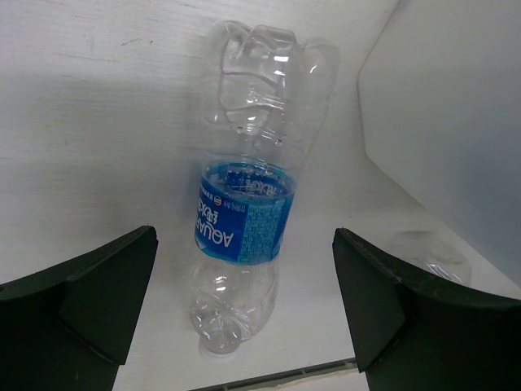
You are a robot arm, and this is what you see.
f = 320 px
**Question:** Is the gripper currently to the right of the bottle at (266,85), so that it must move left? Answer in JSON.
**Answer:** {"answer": false}

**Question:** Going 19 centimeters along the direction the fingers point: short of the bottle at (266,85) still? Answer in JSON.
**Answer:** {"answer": false}

